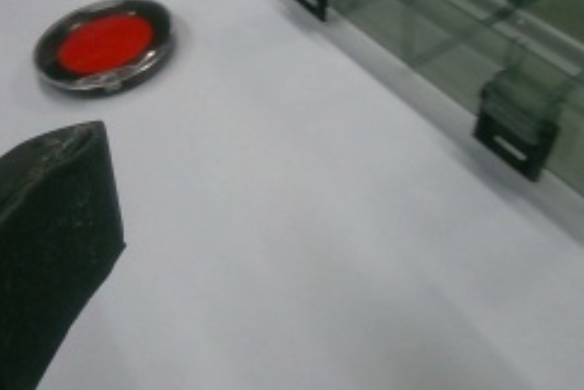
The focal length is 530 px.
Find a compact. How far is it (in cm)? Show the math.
Location: (105, 47)
Edge pixels: (38, 64), (172, 31)
Apparent size = √((172 − 38)² + (64 − 31)²) = 138 px
Real size ≈ 5.8 cm
Distance from the camera = focal length × real size ÷ apparent size = 530 × 5.8 ÷ 138 = 22.3 cm
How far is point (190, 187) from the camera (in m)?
0.18
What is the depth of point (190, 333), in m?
0.15
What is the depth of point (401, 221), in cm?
16.7
